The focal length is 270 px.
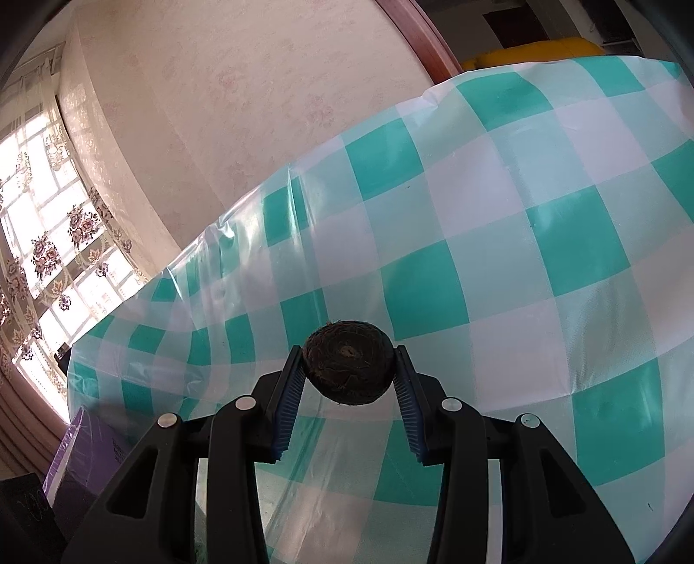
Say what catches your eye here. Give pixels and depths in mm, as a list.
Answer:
- small brown fuzzy fruit (348, 368): 105 mm

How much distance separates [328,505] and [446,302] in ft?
0.496

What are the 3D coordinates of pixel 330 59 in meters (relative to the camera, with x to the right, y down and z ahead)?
(-0.042, -0.507, 0.432)

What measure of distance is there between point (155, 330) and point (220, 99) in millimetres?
665

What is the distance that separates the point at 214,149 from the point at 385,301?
0.826 m

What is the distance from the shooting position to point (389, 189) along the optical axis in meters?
0.193

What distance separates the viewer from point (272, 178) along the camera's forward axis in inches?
10.39

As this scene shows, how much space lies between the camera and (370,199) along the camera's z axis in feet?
0.664

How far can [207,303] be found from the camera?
1.130 ft

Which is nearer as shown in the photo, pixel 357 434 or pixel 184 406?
pixel 357 434

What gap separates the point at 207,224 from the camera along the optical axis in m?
0.793

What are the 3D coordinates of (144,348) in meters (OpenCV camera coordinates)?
(-0.326, 0.096, 0.328)

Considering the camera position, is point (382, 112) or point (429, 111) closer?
point (429, 111)

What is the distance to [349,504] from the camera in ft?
0.395

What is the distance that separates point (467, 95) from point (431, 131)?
4.3cm

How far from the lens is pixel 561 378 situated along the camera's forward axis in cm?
10.7

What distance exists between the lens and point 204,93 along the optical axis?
571 millimetres
